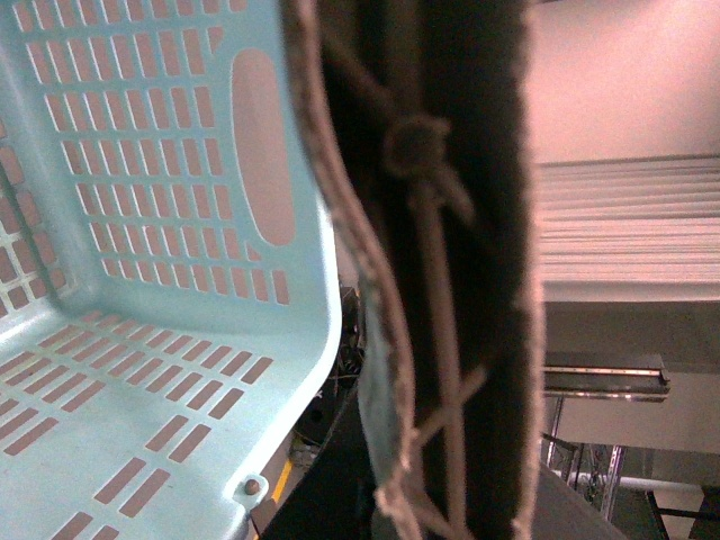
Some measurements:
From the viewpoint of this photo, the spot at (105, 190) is 0.285 metres away.
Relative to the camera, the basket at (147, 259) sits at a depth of 0.298 metres.
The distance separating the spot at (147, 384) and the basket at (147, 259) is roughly 0.086 metres.
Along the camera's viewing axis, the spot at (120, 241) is 0.299 metres out.
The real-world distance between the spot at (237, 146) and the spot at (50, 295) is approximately 0.174 metres.
